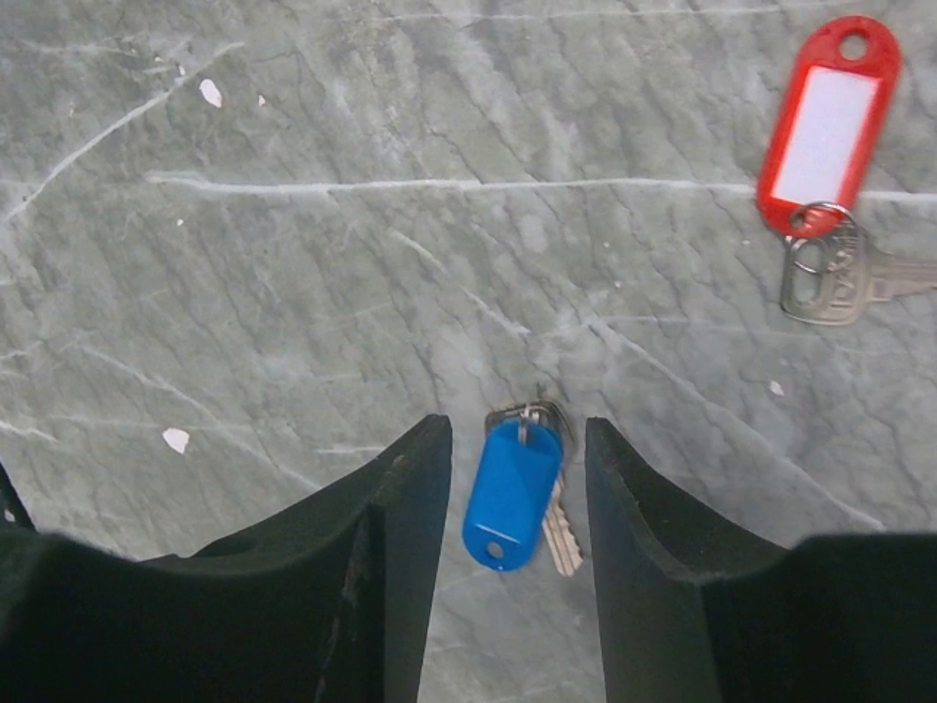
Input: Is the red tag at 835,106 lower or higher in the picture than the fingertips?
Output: In the picture, the red tag at 835,106 appears higher than the fingertips.
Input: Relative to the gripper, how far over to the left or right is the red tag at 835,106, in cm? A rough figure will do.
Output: That's 7 cm to the right.
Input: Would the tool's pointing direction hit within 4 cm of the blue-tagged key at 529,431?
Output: yes
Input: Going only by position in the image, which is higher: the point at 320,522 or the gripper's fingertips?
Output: The gripper's fingertips are higher in the image.
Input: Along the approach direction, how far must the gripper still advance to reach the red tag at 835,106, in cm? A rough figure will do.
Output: 5 cm more.
